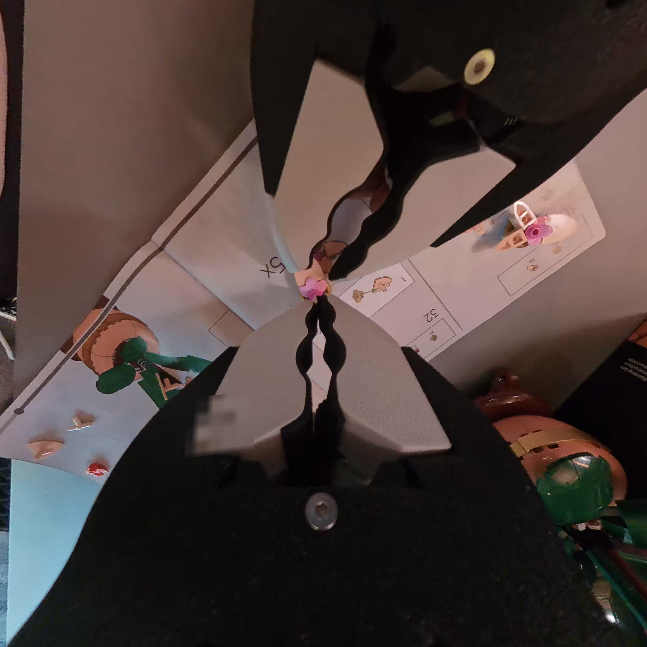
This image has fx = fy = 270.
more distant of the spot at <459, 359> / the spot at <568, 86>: the spot at <459, 359>
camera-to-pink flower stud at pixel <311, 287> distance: 16 cm
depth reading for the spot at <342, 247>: 16 cm
